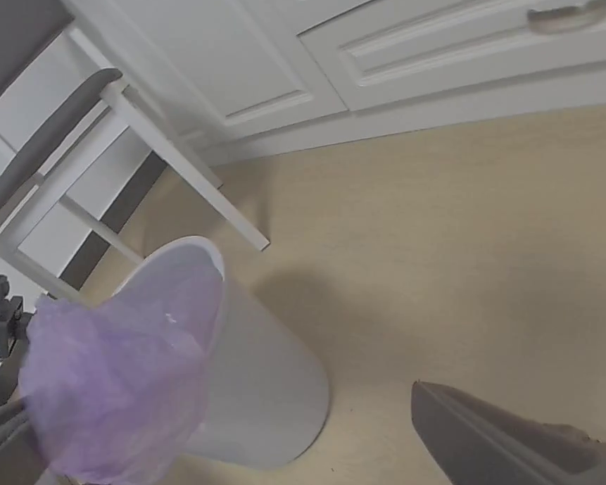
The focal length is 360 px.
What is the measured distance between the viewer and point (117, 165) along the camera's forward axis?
1283 mm

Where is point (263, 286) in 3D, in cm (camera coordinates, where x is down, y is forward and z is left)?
(7.9, 65.8, 7.0)

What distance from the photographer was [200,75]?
751 millimetres

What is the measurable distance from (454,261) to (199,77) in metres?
0.653

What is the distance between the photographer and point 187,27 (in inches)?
24.78

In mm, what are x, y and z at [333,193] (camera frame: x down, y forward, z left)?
(-92, 702, -61)

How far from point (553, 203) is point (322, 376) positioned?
365 millimetres

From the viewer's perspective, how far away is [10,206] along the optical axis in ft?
1.594

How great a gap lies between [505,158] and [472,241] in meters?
0.149

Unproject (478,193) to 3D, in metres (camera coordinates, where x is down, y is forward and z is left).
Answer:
(-0.066, 0.511, -0.255)

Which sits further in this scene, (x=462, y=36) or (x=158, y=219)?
(x=158, y=219)

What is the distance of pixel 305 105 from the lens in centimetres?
71.5

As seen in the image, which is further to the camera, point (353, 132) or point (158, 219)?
point (158, 219)

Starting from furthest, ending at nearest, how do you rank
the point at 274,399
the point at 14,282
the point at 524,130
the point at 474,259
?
the point at 14,282, the point at 524,130, the point at 474,259, the point at 274,399

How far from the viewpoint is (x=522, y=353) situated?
1.177 ft

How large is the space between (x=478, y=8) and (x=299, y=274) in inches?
18.96

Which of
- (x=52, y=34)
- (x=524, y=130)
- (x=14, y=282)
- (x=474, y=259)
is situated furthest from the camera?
(x=14, y=282)

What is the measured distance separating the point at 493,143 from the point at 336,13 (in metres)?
0.314

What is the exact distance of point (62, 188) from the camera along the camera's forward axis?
1.645 ft

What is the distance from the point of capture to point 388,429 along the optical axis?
0.391 m

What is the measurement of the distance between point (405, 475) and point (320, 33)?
618mm

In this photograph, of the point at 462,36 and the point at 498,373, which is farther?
the point at 462,36

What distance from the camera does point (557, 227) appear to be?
16.16 inches
